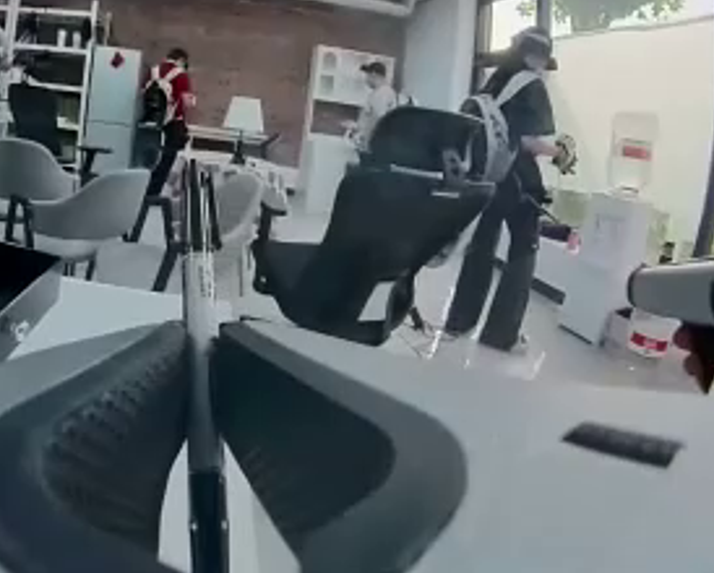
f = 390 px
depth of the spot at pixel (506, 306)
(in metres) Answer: 2.254 metres
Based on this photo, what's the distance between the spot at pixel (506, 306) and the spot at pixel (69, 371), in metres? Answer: 2.342 metres
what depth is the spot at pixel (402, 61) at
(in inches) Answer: 182.6 inches
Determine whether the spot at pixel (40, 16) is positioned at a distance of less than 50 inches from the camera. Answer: no
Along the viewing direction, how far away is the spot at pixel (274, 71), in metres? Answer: 4.024 metres
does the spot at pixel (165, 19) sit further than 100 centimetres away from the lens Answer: yes
